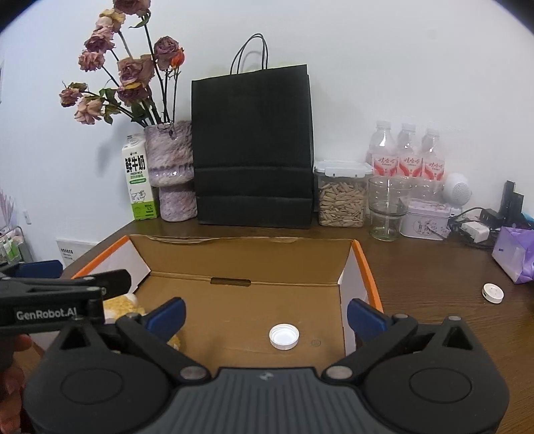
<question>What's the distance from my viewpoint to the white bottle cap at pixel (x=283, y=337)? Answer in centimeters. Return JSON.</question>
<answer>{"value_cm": 23.6}</answer>
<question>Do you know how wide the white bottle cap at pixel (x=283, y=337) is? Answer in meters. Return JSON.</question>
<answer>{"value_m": 0.031}</answer>
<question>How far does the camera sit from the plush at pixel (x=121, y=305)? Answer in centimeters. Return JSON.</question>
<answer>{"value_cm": 21.1}</answer>
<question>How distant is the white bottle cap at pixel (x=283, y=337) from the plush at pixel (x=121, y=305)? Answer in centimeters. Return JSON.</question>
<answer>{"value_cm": 16.6}</answer>
